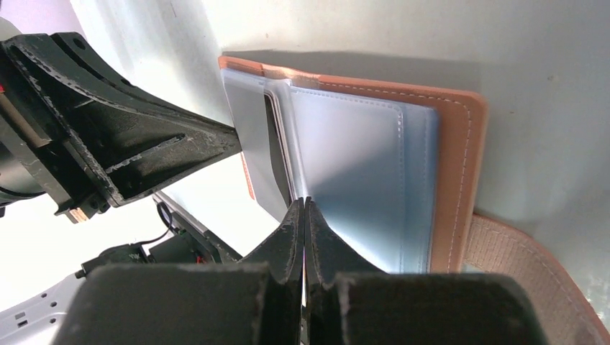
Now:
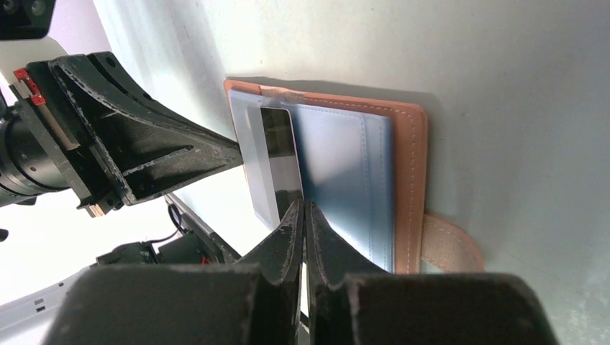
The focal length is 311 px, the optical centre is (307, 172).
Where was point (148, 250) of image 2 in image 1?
[138, 252]
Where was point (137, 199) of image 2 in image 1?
[125, 199]
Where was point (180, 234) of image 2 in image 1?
[172, 234]
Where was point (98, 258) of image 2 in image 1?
[84, 264]
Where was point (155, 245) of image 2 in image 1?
[145, 246]
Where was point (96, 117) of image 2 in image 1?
[68, 107]
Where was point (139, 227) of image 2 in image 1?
[127, 228]
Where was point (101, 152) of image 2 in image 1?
[77, 147]
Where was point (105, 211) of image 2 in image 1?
[89, 215]
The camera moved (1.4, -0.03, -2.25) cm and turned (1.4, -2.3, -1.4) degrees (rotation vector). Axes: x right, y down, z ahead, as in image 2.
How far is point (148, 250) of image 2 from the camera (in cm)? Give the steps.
In image 1: (138, 252)
Lens distortion: small
With the camera's turn undone = (138, 252) rotated by (-1.4, 2.3, 1.4) degrees = (151, 254)
Parallax in y = 254 − 250 = 4 px, too small to triangulate
Depth ≈ 46.6 cm
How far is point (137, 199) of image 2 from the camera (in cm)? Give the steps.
In image 1: (125, 199)
Lens distortion: small
With the camera's turn undone = (125, 199) rotated by (-1.4, 2.3, 1.4) degrees = (140, 202)
Parallax in x = 140 − 137 = 3 px, too small to triangulate
Depth ≈ 20.9 cm
